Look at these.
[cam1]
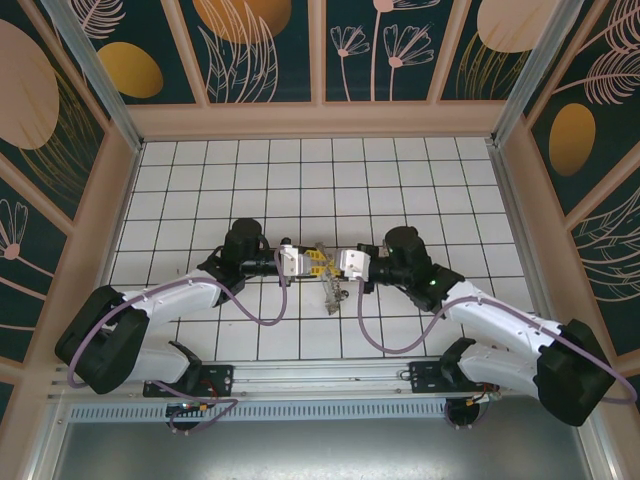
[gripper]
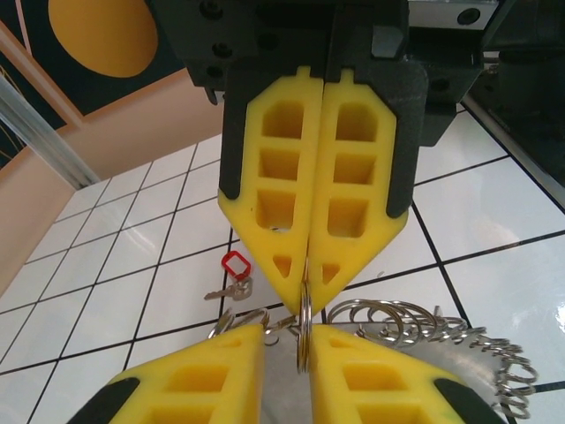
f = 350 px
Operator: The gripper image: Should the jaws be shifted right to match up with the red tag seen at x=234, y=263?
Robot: No.
